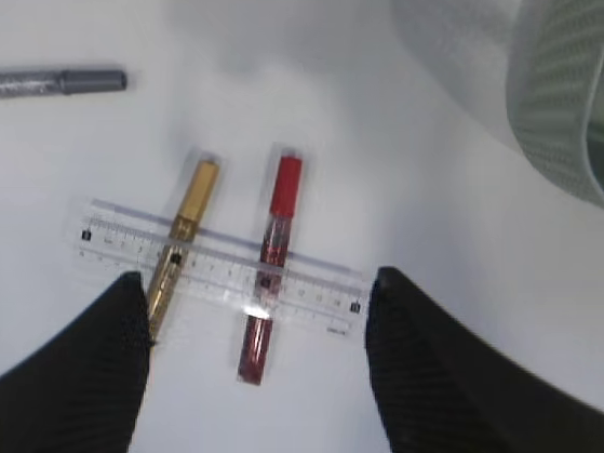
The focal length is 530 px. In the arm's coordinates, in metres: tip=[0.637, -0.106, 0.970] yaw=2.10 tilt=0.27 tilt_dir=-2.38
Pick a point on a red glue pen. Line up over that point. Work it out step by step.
Red glue pen: at (284, 188)
Going straight down, the gripper lands at: (270, 167)
Gap right in the image ≈ 0.008 m
Gap up in the image ≈ -0.010 m
Image right, in the arm's axes = (cos(yaw), sin(yaw)) = (cos(2.10), sin(2.10)) = (-0.505, 0.863)
Image up, in the arm's axes = (-sin(yaw), cos(yaw)) = (-0.863, -0.505)
Move = gap right · image right + gap up · image up = 0.008 · (-0.505, 0.863) + (-0.010) · (-0.863, -0.505) = (0.005, 0.012) m
Goal = tip + move = (0.637, -0.106) + (0.005, 0.012) = (0.642, -0.094) m
Distance to move = √(0.005² + 0.012²) = 0.013 m
Lined up already (within 0.02 m)? 0.013 < 0.02, so yes
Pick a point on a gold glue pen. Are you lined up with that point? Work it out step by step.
Gold glue pen: at (179, 237)
Going straight down, the gripper lands at: (270, 167)
Gap right in the image ≈ -0.050 m
Gap up in the image ≈ -0.038 m
Image right, in the arm's axes = (cos(yaw), sin(yaw)) = (cos(2.10), sin(2.10)) = (-0.505, 0.863)
Image up, in the arm's axes = (-sin(yaw), cos(yaw)) = (-0.863, -0.505)
Move = gap right · image right + gap up · image up = -0.050 · (-0.505, 0.863) + (-0.038) · (-0.863, -0.505) = (0.058, -0.024) m
Goal = tip + move = (0.637, -0.106) + (0.058, -0.024) = (0.695, -0.130) m
Distance to move = √(0.058² + (-0.024)²) = 0.063 m
Lined up (within 0.02 m)? 0.063 ≥ 0.02, so no
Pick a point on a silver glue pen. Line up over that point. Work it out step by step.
Silver glue pen: at (15, 83)
Going straight down, the gripper lands at: (270, 167)
Gap right in the image ≈ -0.138 m
Gap up in the image ≈ 0.045 m
Image right, in the arm's axes = (cos(yaw), sin(yaw)) = (cos(2.10), sin(2.10)) = (-0.505, 0.863)
Image up, in the arm's axes = (-sin(yaw), cos(yaw)) = (-0.863, -0.505)
Move = gap right · image right + gap up · image up = -0.138 · (-0.505, 0.863) + 0.045 · (-0.863, -0.505) = (0.031, -0.142) m
Goal = tip + move = (0.637, -0.106) + (0.031, -0.142) = (0.668, -0.248) m
Distance to move = √(0.031² + (-0.142)²) = 0.145 m
Lined up already (within 0.02 m)? 0.145 ≥ 0.02, so no
